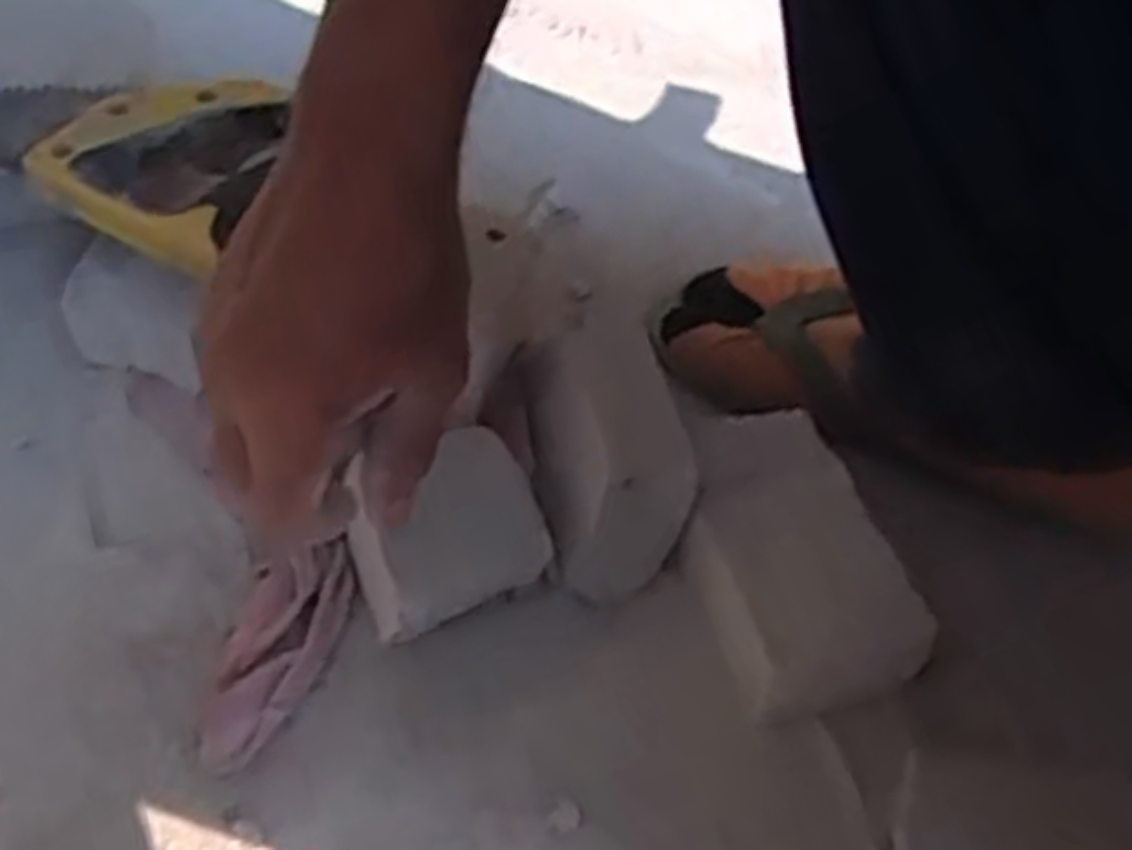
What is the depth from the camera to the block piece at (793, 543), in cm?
58.0
